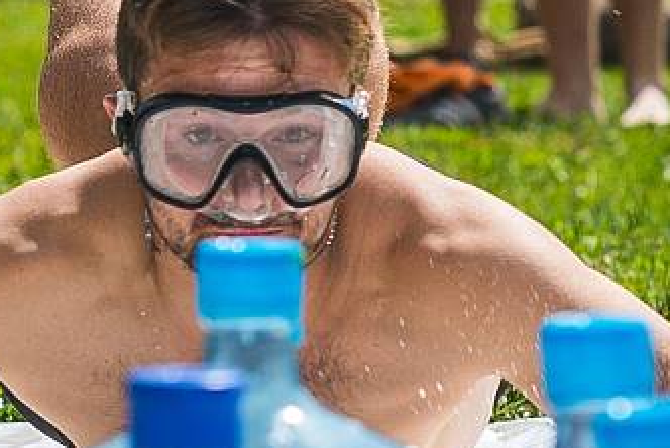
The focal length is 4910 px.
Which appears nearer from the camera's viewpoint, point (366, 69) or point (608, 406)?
point (608, 406)

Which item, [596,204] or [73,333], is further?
[596,204]

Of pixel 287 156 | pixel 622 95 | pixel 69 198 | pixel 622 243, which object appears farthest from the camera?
pixel 622 95

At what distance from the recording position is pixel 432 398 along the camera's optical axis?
646cm

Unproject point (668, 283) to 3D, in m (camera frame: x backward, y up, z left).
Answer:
(-10.27, -0.12, -0.70)

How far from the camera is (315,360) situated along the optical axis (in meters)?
6.31

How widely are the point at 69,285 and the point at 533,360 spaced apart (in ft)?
2.35

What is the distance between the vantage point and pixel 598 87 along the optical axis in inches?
586

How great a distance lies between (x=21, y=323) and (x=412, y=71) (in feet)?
28.6

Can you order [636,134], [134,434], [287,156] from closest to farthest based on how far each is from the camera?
[134,434]
[287,156]
[636,134]

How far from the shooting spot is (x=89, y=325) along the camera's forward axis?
21.1 feet

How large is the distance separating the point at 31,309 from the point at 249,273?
9.81 feet

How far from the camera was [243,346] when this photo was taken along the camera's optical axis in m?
3.51

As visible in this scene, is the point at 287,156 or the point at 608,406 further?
the point at 287,156

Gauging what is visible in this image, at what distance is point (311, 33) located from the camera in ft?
17.3

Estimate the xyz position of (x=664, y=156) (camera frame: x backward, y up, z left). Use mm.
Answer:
(-13616, 187, -913)

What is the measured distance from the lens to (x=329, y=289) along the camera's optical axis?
620cm

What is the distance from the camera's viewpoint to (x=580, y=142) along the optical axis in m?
13.9

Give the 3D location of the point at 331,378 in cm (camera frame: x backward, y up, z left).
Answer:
(-635, -20, 0)

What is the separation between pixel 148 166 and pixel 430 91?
9.72m

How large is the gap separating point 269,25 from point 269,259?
183cm

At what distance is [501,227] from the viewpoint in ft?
19.9

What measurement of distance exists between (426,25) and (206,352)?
18.4m
